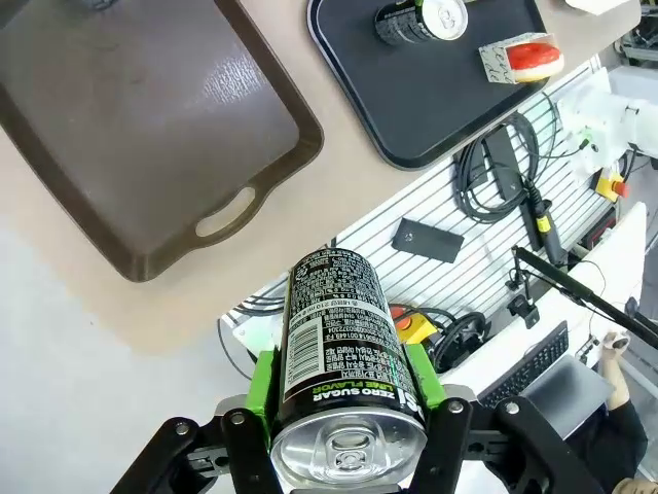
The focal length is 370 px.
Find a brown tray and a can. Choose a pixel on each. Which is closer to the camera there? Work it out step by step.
Brown tray: at (147, 110), depth ≈ 34.9 cm
Can: at (351, 419), depth ≈ 9.9 cm
Compare the depths: 9.9 < 34.9
Closer: can
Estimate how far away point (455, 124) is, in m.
0.464
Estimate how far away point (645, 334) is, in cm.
40.9
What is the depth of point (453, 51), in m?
0.421
